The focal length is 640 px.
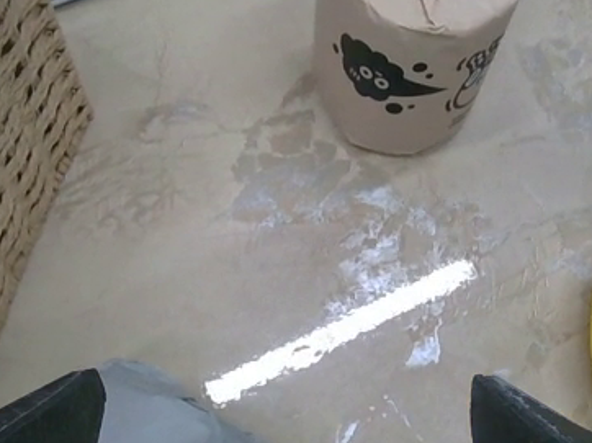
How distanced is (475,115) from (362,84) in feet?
0.361

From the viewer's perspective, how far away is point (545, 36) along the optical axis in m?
0.463

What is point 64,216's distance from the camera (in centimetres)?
38.1

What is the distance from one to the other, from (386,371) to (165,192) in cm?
16.9

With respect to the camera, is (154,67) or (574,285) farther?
(154,67)

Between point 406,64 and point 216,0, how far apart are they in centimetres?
17.8

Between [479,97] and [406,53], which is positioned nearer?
[406,53]

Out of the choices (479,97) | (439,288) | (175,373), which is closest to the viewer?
(175,373)

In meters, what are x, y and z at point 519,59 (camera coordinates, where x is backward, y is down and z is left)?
(-0.452, -0.113, -0.157)

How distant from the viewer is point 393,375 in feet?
1.163

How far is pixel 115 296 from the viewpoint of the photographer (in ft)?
1.188

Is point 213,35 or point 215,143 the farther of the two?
point 213,35

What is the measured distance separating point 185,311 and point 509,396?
26.4cm

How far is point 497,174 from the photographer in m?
0.413

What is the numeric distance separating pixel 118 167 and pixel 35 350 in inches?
4.69

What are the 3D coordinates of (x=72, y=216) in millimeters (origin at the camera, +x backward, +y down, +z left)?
(-381, -2, 131)

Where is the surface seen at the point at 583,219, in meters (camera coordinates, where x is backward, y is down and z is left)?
(-0.404, -0.001, -0.185)

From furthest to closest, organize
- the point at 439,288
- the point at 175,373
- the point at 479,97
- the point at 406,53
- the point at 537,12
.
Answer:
the point at 537,12 → the point at 479,97 → the point at 439,288 → the point at 175,373 → the point at 406,53

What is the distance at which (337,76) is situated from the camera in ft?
1.228

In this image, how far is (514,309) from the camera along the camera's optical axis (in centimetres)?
37.6

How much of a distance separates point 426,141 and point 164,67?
0.175 metres

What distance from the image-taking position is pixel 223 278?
37.1 centimetres

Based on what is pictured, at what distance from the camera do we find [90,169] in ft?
1.294
